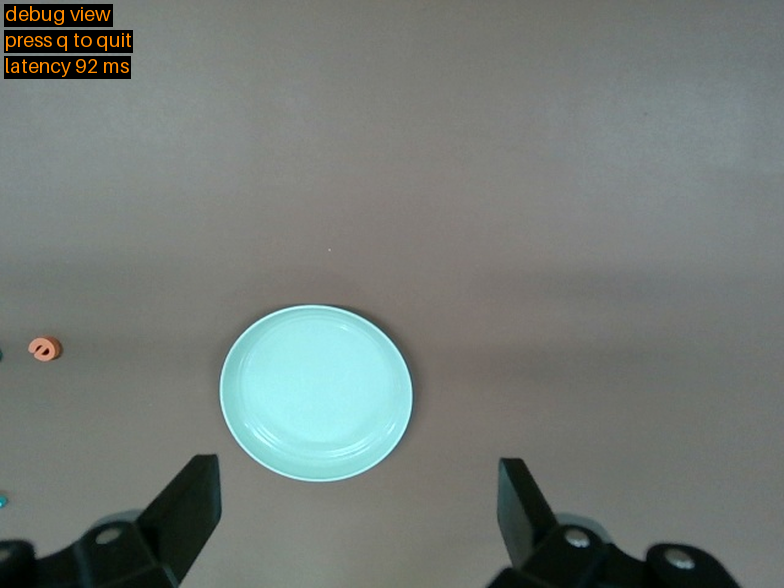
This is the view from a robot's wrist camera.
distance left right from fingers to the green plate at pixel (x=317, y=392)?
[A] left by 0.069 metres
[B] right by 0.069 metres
[A] left by 0.069 metres
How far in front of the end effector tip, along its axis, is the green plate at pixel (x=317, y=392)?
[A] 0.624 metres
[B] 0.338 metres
[B] 0.338 metres
